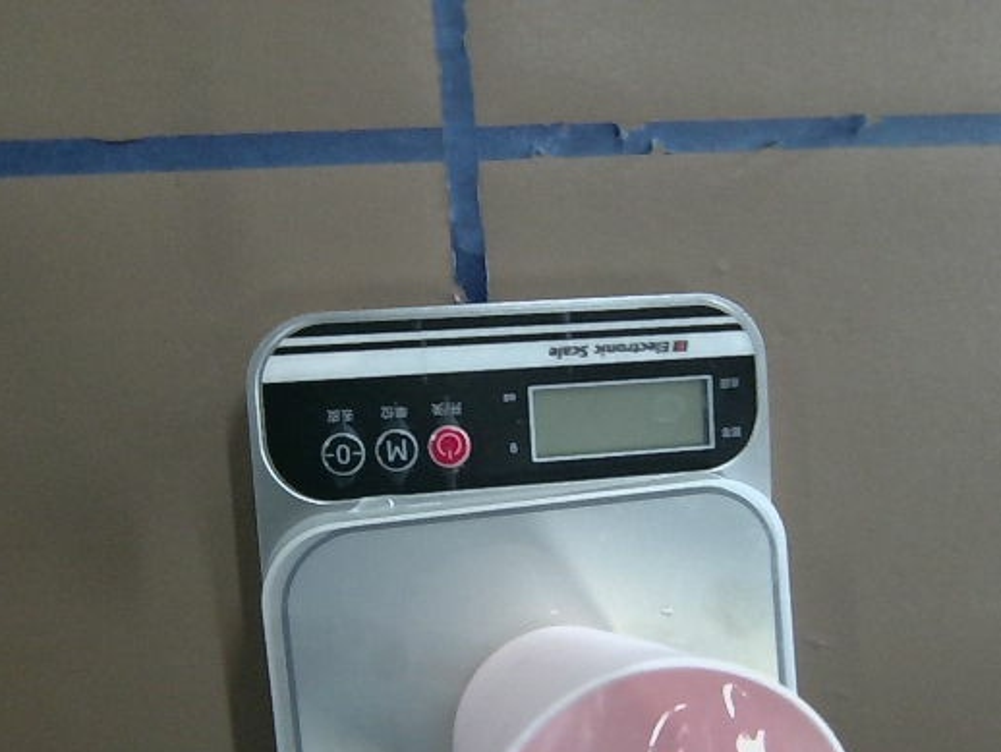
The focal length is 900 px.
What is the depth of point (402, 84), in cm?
26.4
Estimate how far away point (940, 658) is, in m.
0.303
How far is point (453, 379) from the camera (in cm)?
25.0
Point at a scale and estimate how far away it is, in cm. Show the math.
Location: (482, 474)
Edges: (266, 629), (786, 592)
Apparent size = sqrt((786 - 266)^2 + (629 - 592)^2) = 521 px
True size: about 14.3 cm
Depth = focal length * true size / apparent size = 900 * 14.3 / 521 = 24.7 cm
